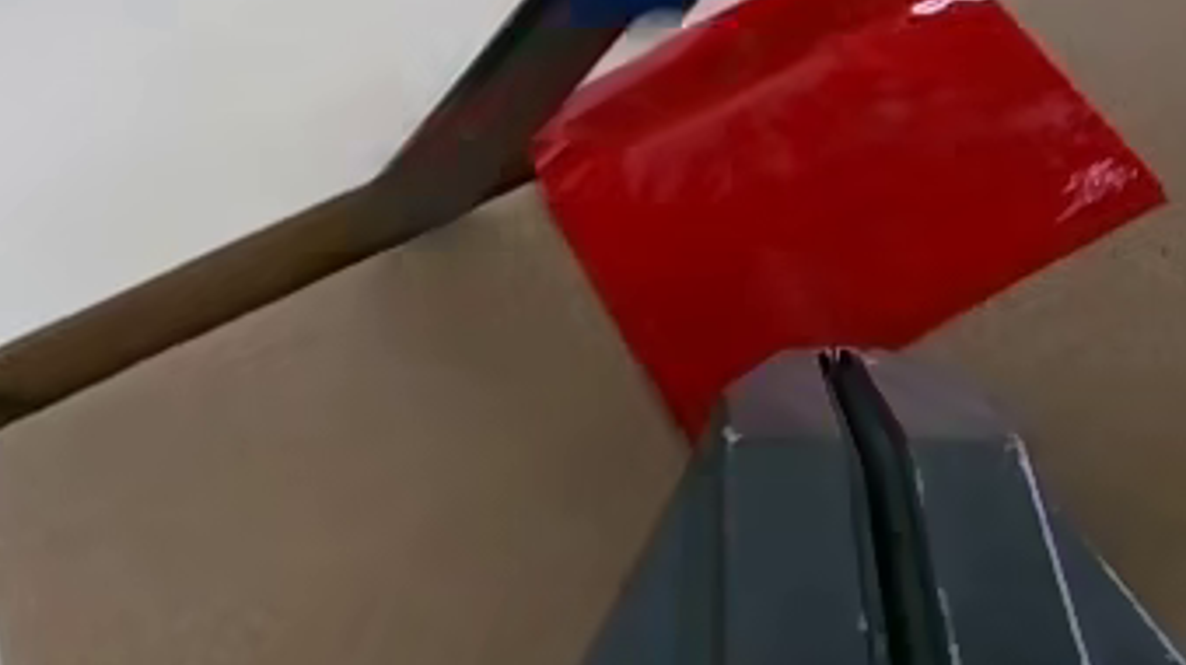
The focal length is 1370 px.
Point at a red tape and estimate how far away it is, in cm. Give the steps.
Pixel: (851, 152)
Opposite edges: (600, 295), (1041, 51)
Size in the image = √((1041 − 600)² + (295 − 51)²) = 504 px
True size ≈ 4.5 cm
Depth = focal length × true size ÷ size in the image = 1370 × 4.5 ÷ 504 = 12.2 cm
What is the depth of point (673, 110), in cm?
12.0
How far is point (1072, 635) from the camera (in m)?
0.065
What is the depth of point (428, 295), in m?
0.117
